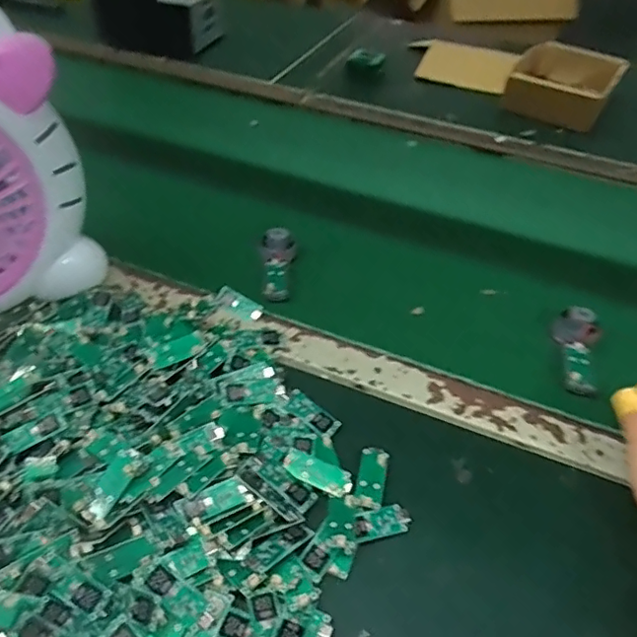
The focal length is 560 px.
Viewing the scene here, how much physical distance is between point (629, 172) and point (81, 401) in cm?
68.6

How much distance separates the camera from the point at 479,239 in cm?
69.1

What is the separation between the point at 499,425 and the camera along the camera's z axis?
454mm

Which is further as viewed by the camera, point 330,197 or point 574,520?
point 330,197

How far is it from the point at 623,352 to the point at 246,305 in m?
0.480

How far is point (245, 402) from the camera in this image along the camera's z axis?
449 millimetres

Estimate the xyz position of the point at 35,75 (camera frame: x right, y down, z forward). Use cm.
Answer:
(-18.3, -15.7, 36.2)

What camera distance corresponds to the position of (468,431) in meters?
0.450

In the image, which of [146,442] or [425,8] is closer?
[146,442]

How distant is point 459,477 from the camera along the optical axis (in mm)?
420

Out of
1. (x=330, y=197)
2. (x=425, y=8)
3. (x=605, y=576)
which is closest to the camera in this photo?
(x=605, y=576)

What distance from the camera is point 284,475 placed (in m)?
0.405

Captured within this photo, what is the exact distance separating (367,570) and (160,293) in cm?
31.9

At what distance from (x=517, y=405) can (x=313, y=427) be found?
17.5 centimetres

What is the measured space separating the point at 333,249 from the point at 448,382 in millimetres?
202

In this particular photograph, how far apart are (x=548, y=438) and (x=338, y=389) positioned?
173mm

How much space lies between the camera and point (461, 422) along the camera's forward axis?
45.6 cm

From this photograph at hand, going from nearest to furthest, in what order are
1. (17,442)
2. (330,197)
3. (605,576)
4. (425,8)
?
1. (605,576)
2. (17,442)
3. (330,197)
4. (425,8)

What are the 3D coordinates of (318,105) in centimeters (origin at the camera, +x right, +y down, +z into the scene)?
(-0.1, -30.6, 80.2)

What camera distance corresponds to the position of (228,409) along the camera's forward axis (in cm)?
44.4

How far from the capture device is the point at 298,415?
447 millimetres

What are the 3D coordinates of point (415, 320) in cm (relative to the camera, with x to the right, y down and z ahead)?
(11.0, 0.3, 63.5)

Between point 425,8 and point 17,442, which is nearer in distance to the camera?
point 17,442
